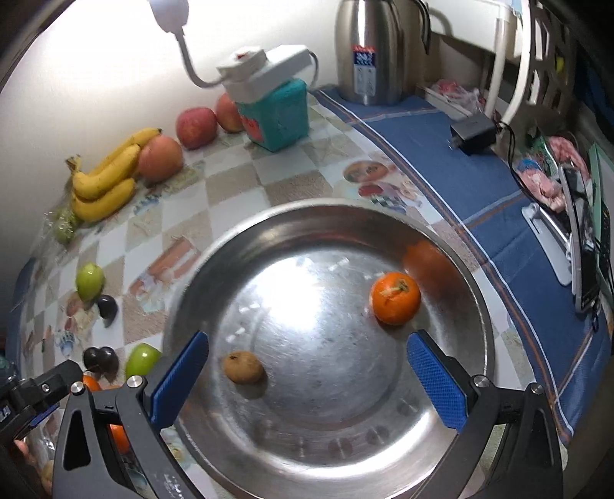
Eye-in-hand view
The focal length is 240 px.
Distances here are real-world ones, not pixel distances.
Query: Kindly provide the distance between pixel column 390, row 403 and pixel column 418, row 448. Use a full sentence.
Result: The estimated distance from pixel column 418, row 448 to pixel column 390, row 403 is 4.2 cm.
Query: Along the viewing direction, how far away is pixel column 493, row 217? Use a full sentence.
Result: Looking through the camera, pixel column 493, row 217 is about 20.0 cm away.
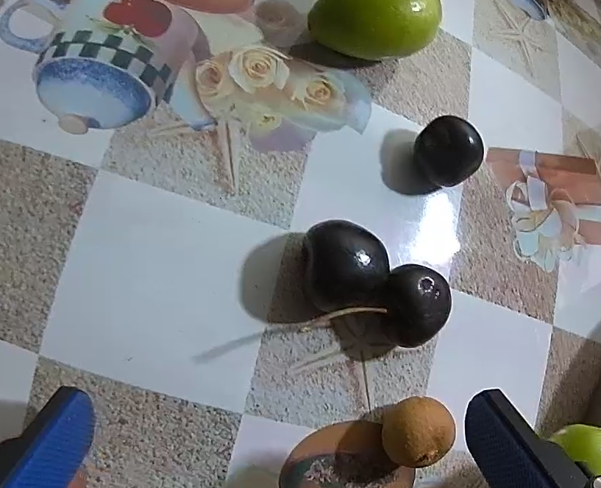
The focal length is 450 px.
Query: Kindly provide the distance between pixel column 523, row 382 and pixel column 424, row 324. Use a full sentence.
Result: The estimated distance from pixel column 424, row 324 to pixel column 523, row 382 is 7.5 cm.
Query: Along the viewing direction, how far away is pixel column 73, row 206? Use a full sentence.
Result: Looking through the camera, pixel column 73, row 206 is about 13.0 cm away.
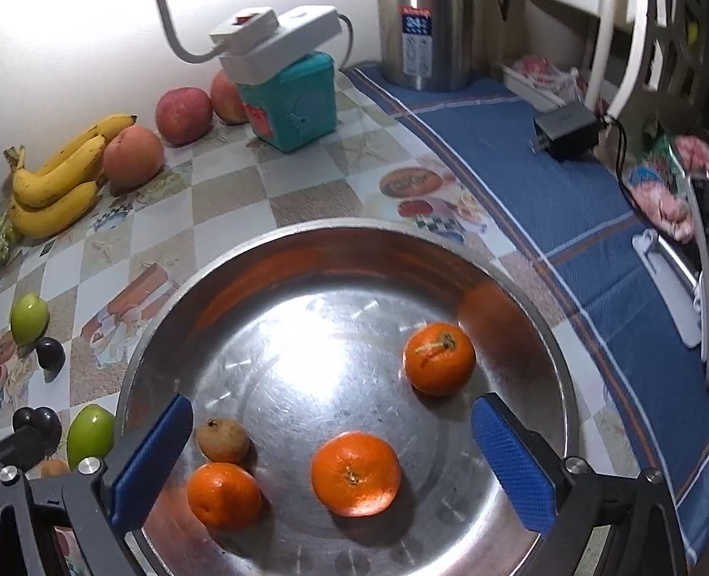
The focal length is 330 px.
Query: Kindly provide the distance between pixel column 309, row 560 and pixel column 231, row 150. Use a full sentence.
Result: The estimated distance from pixel column 231, row 150 to pixel column 309, row 560 is 35.7 cm.
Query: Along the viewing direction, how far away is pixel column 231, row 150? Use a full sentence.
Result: Looking through the camera, pixel column 231, row 150 is about 31.2 cm away.
